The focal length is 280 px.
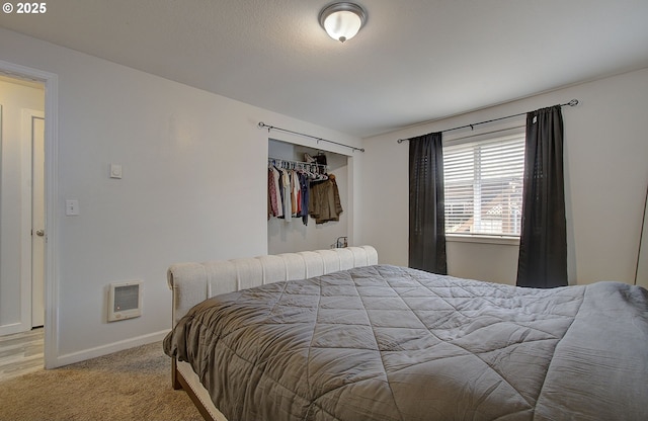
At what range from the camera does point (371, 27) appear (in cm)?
173

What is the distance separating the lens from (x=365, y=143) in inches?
165

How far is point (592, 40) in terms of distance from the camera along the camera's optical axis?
183 cm

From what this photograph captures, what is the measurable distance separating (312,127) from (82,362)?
3119 millimetres

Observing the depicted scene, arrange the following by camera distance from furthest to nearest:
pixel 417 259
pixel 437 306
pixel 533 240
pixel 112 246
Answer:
pixel 417 259 → pixel 533 240 → pixel 112 246 → pixel 437 306

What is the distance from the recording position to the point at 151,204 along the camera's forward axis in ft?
7.71

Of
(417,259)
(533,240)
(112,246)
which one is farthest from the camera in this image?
(417,259)

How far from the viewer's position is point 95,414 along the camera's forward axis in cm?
144

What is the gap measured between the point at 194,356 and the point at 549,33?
2750 mm

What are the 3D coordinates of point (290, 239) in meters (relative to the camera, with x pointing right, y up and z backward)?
(-0.53, -0.45, -4.34)

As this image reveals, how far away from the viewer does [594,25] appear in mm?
1688

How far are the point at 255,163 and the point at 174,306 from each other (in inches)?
73.8

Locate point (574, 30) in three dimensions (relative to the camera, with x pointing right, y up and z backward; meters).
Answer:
(1.57, 1.12, -1.73)

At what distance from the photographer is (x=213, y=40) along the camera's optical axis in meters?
1.88

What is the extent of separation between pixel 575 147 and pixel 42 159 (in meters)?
4.92

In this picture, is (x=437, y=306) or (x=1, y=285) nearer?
(x=437, y=306)

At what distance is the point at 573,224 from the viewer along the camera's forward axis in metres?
2.44

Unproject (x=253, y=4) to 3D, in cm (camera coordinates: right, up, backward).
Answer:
(-39, 115, -155)

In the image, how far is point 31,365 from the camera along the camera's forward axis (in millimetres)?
1926

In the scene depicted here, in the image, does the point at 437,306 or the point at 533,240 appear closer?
the point at 437,306

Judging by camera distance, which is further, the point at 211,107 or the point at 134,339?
the point at 211,107

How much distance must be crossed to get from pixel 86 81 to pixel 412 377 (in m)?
2.79

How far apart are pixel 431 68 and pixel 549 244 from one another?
1.86 m
